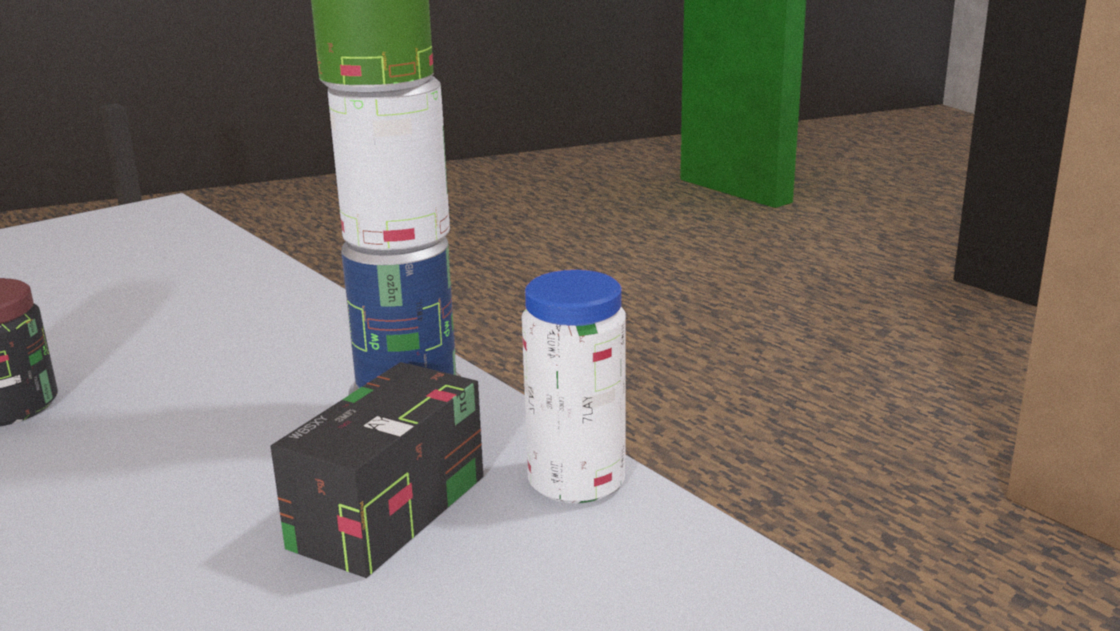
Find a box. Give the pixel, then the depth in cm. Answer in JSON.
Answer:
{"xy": [378, 467], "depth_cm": 64.2}

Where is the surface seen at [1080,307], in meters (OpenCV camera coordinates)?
(0.872, -0.014, 1.851)

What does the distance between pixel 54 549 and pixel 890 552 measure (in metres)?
1.545

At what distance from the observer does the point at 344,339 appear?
0.972 metres

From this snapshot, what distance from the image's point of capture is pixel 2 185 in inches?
151.38

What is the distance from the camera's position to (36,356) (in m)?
0.838

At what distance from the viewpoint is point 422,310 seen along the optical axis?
2.488 feet

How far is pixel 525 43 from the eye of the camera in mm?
4316

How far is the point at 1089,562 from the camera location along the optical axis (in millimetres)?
1883

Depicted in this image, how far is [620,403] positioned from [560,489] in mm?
69

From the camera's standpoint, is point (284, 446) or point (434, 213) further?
point (434, 213)

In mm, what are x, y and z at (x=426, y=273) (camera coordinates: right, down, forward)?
(-91, -29, 752)

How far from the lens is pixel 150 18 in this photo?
3.818m

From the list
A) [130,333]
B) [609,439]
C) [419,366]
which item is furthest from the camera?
[130,333]

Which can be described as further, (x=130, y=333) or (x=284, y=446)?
(x=130, y=333)

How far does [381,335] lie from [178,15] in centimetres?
347.6

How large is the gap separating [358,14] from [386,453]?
267 millimetres

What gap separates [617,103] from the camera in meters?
4.545
